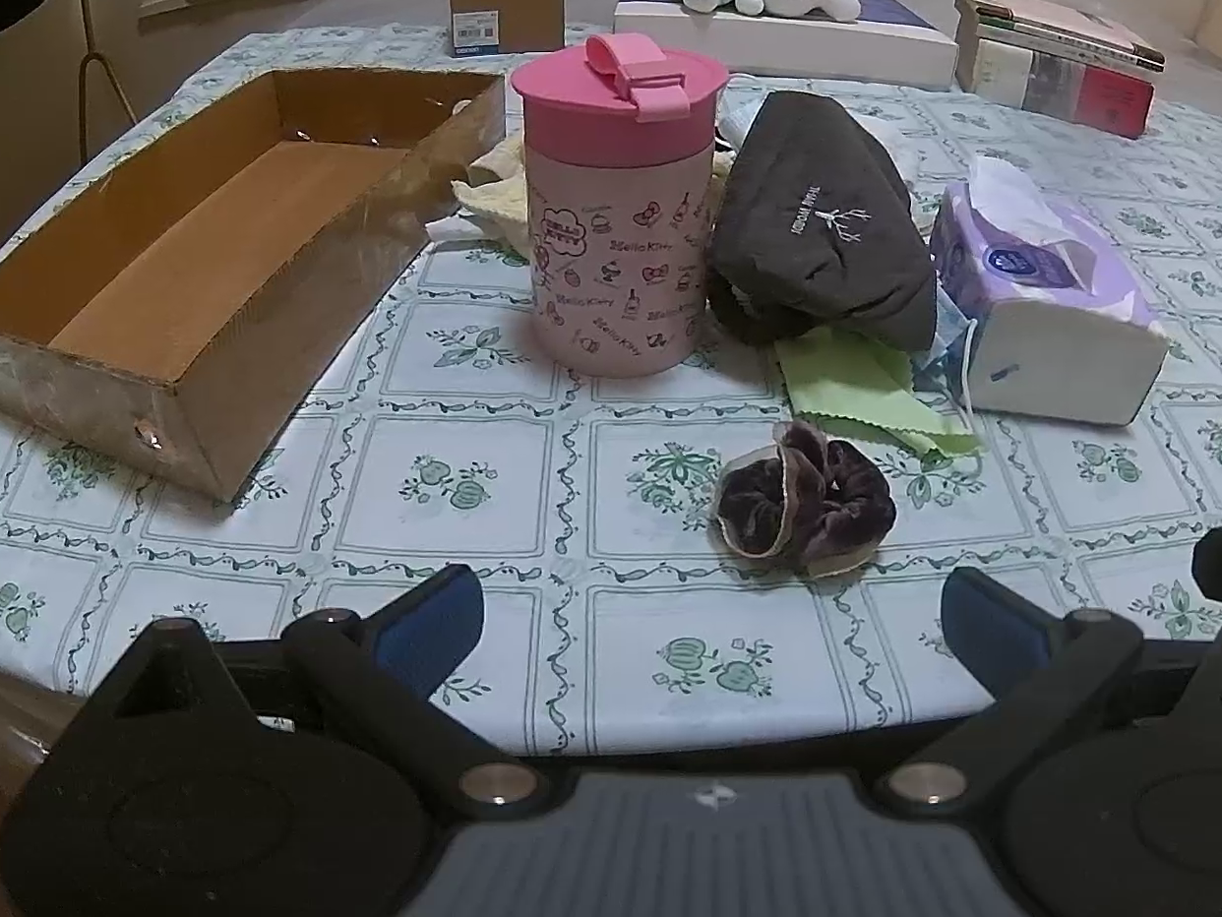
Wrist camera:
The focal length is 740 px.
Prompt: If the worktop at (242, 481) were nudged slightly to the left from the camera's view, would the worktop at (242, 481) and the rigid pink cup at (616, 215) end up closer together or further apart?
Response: further apart

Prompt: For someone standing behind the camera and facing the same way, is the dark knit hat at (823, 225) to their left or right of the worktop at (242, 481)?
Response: right

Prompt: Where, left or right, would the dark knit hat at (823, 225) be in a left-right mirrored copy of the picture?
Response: left

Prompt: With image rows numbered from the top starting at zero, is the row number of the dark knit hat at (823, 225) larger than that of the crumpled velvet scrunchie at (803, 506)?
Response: no

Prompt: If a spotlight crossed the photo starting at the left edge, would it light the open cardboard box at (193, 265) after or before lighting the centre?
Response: before

